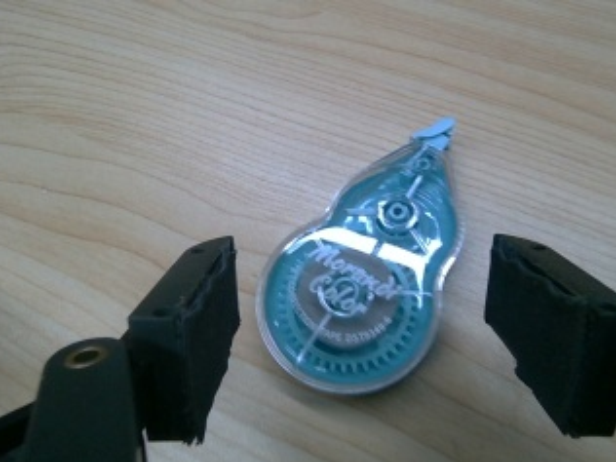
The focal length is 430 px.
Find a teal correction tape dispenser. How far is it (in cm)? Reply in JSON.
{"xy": [349, 297], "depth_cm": 11.6}
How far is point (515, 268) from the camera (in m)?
0.084
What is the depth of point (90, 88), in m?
0.179
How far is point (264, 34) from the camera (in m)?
0.181
